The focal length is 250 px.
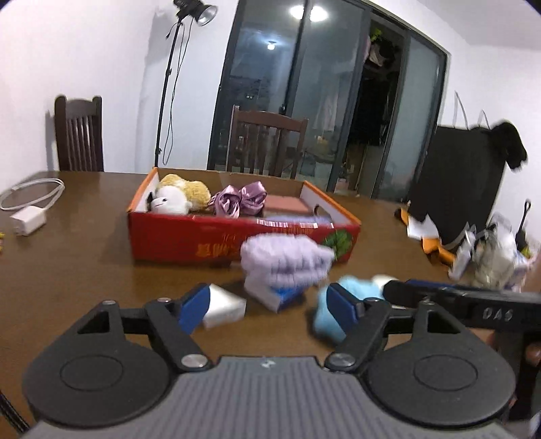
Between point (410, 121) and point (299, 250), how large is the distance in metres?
2.693

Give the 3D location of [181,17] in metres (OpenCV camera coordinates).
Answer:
(-0.584, -1.384, 1.172)

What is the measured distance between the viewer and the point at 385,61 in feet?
8.077

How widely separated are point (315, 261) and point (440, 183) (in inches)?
23.18

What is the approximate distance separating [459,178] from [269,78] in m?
1.783

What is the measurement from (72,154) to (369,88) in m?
3.225

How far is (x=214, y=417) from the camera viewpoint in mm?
40

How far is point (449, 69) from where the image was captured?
6.252 ft

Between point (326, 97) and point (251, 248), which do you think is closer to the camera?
point (251, 248)

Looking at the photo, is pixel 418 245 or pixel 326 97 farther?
pixel 326 97

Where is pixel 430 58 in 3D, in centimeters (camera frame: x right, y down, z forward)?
(178.2, -185.4, 191.1)

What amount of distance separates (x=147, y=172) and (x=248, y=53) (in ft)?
4.139

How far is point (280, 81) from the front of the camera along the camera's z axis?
73.87 inches

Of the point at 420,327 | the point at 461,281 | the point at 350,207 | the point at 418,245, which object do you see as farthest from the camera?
the point at 350,207

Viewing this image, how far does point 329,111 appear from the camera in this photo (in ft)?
6.797

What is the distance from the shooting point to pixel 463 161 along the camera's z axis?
20.39 inches

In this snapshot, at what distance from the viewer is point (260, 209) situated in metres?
0.481

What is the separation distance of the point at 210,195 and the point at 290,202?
16.3cm

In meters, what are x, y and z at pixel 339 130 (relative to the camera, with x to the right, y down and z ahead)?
(0.651, -0.880, 2.165)

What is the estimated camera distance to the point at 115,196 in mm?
465

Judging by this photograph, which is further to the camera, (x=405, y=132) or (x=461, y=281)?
(x=405, y=132)

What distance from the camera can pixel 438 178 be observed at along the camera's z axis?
24.28 inches

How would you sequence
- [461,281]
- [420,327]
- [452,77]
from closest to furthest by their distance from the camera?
1. [420,327]
2. [461,281]
3. [452,77]
